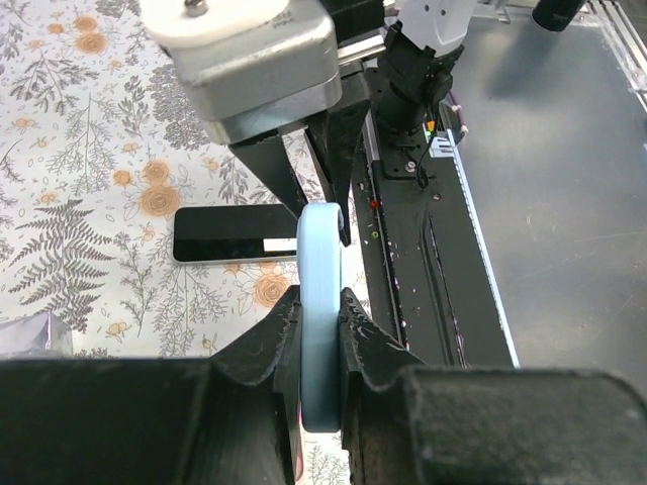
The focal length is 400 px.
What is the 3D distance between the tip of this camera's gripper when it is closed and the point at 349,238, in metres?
0.115

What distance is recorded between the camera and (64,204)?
442mm

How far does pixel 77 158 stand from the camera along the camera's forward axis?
0.469 metres

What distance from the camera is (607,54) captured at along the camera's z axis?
72.0 centimetres

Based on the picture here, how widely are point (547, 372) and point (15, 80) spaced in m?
0.666

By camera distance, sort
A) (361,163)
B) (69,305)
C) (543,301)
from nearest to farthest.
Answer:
(69,305) < (543,301) < (361,163)

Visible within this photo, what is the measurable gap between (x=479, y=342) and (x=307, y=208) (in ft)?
1.267

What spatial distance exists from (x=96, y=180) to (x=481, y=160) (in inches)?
19.97

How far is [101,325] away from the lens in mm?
394

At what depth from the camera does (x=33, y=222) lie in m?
0.428

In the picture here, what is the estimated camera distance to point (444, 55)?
423 millimetres

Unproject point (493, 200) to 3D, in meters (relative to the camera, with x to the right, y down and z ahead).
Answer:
(0.231, -0.062, 0.536)

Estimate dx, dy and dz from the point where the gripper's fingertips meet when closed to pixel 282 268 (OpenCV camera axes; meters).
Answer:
(-0.046, 0.006, 0.302)

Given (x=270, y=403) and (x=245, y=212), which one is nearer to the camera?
(x=270, y=403)

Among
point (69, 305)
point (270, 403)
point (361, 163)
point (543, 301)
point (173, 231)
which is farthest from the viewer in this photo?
point (361, 163)

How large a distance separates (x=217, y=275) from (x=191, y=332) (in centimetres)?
6.8

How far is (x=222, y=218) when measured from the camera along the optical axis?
1.499 feet

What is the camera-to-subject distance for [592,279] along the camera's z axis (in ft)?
1.658

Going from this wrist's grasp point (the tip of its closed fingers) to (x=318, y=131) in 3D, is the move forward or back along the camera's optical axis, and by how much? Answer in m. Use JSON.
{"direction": "forward", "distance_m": 0.042}

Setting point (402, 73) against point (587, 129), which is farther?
point (587, 129)

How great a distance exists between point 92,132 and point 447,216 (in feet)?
1.512

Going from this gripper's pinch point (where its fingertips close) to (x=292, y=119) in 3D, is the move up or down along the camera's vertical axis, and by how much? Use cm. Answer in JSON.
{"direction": "up", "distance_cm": 5.6}

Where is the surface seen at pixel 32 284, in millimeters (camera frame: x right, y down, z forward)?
(-300, 39, 401)

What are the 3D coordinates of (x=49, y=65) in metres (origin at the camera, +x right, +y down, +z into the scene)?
(-0.369, -0.242, 0.521)

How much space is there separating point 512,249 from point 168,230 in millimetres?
425

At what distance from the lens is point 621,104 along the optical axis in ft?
2.185

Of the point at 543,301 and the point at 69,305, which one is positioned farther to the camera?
the point at 543,301
